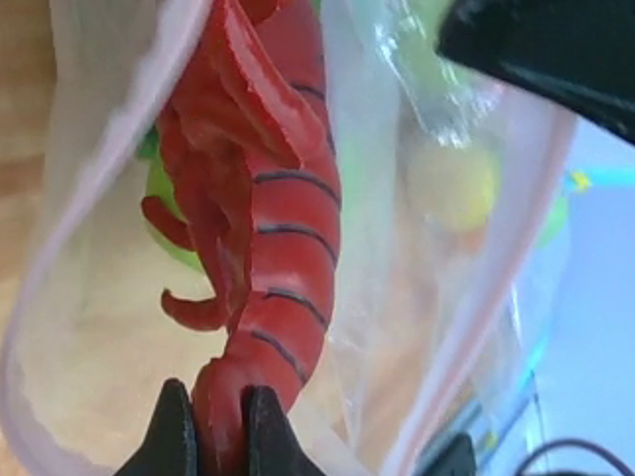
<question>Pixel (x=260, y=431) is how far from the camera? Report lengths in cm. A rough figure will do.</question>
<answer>11 centimeters</answer>
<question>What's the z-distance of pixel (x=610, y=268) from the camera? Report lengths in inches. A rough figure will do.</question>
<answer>31 inches</answer>
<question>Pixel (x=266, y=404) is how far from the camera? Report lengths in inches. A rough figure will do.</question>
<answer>5 inches</answer>
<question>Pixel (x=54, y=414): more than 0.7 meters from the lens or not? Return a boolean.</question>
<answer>false</answer>
